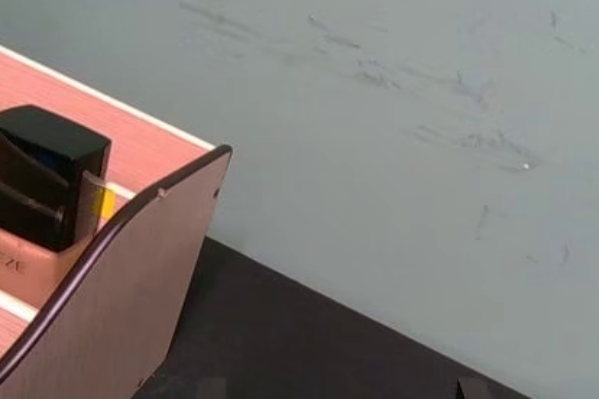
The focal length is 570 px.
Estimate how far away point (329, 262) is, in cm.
45.3
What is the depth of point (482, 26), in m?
0.362
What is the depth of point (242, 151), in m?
0.442
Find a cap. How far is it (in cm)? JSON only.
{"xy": [39, 162], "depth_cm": 19.6}
